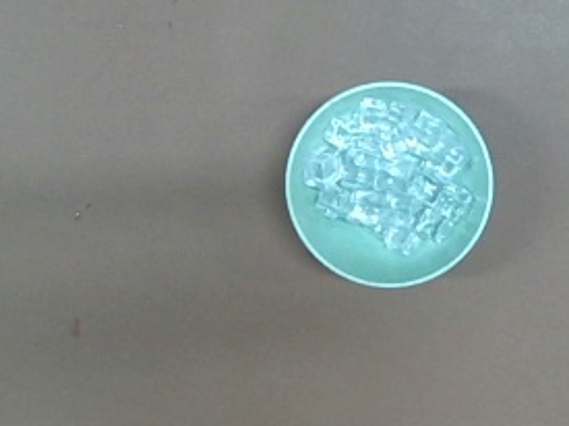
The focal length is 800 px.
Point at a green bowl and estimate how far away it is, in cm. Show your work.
Position in the image: (344, 247)
Edges: (286, 185), (493, 185)
Size in the image = 493 - 286 = 207 px
True size ≈ 13.6 cm
Depth = focal length * true size / size in the image = 800 * 13.6 / 207 = 52.6 cm
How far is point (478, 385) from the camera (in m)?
0.593
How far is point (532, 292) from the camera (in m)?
0.581
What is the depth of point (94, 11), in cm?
55.5
